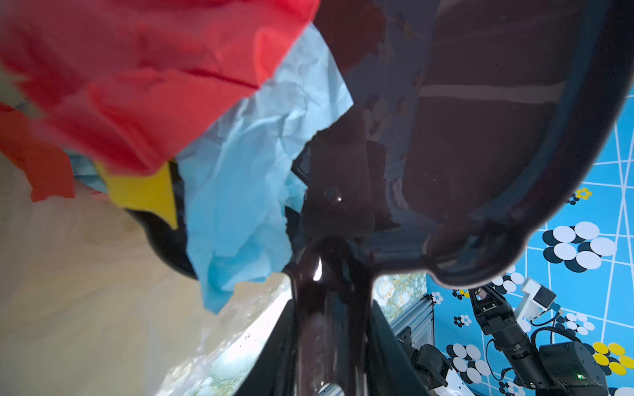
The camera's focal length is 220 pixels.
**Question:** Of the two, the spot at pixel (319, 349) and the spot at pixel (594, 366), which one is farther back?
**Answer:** spot at pixel (594, 366)

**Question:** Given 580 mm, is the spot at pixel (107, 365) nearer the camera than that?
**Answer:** Yes.

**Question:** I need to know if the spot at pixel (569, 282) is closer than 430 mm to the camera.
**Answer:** No.

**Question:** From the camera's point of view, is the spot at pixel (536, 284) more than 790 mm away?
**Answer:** No.

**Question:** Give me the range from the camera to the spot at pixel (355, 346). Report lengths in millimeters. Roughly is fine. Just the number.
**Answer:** 69

